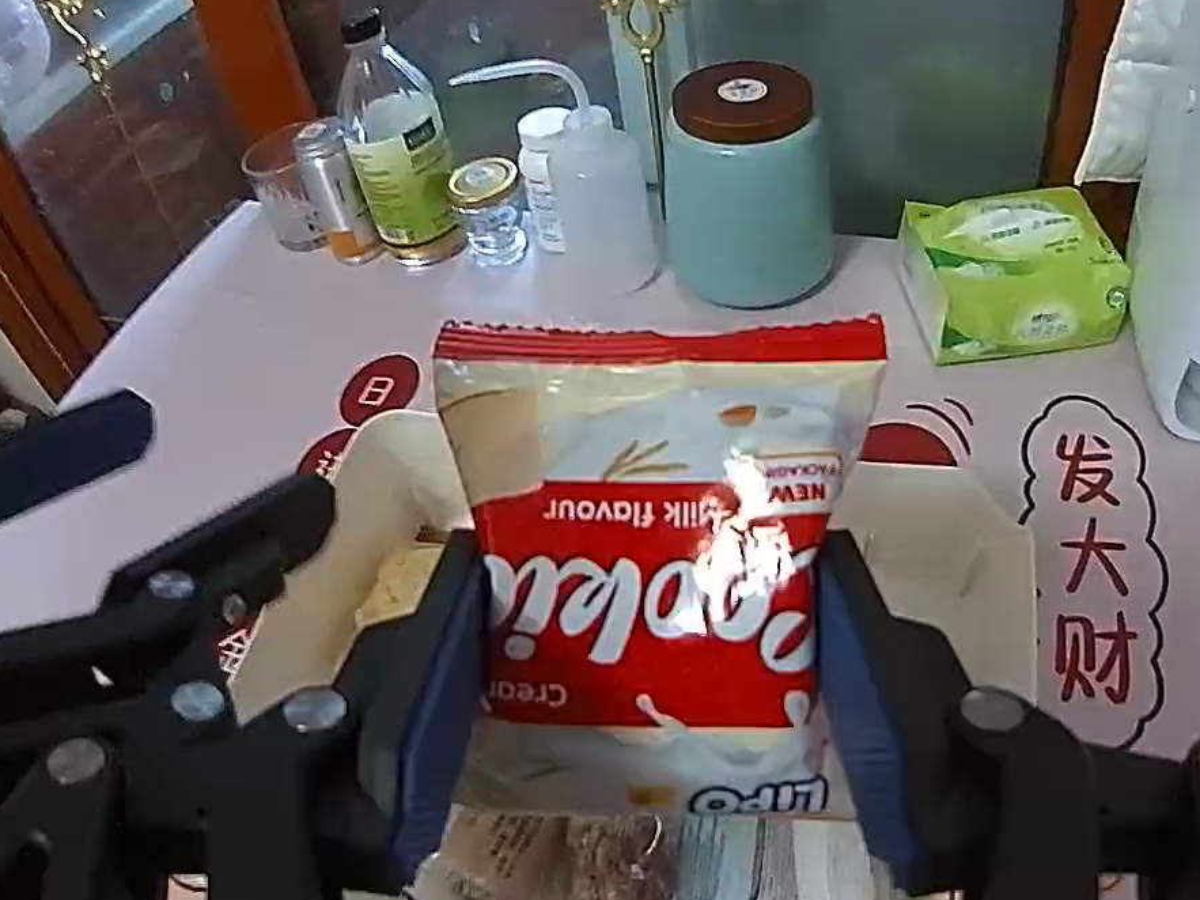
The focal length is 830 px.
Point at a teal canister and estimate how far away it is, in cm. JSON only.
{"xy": [741, 155], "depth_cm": 47.6}
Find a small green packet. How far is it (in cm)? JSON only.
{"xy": [998, 272], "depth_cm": 45.9}
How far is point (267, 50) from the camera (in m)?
0.62
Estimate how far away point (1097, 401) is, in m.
0.46
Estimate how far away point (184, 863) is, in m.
0.06
